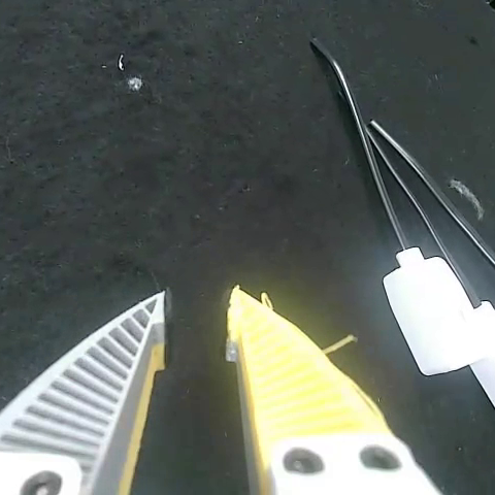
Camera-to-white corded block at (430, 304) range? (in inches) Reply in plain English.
7.9 inches.

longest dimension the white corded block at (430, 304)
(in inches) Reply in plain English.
2.1 inches or so.

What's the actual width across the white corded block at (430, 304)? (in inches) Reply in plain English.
About 1.3 inches, judging by the image.

